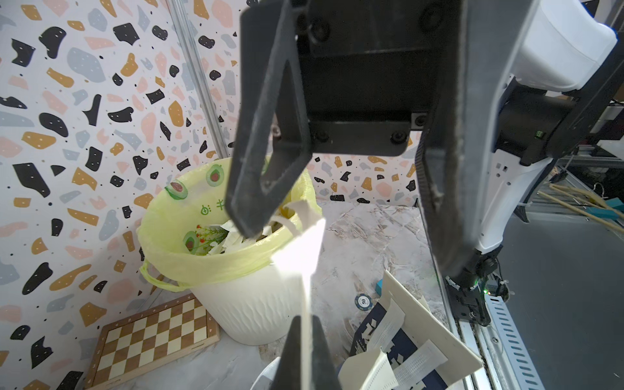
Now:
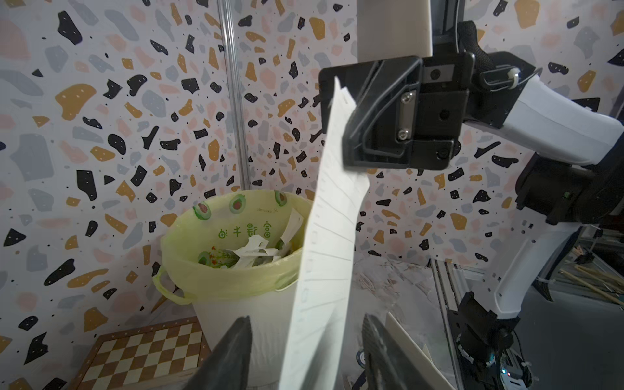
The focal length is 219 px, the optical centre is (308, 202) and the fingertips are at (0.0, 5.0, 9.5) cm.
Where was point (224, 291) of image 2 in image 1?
[218, 275]
